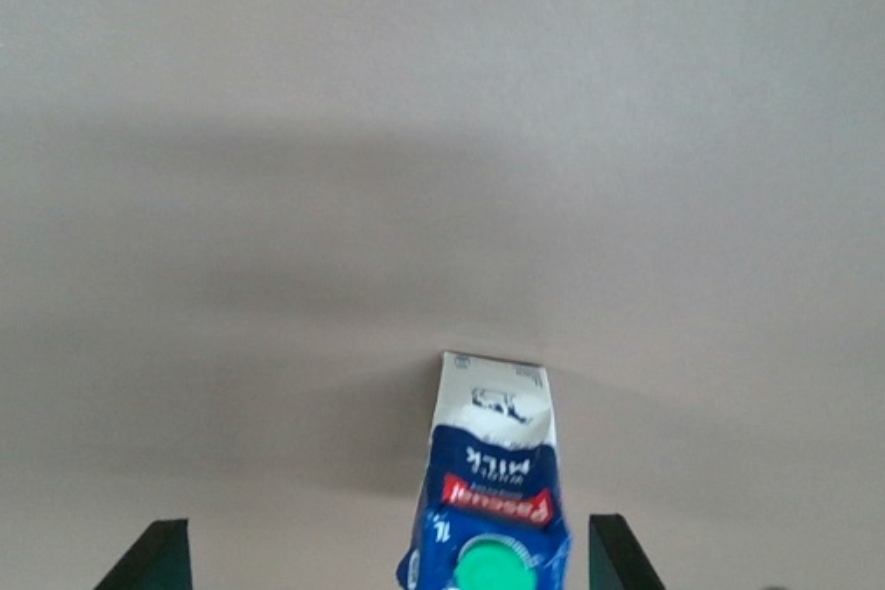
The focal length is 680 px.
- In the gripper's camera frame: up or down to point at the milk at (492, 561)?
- down
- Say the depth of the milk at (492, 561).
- about 307 mm
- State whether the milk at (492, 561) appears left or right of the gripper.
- right
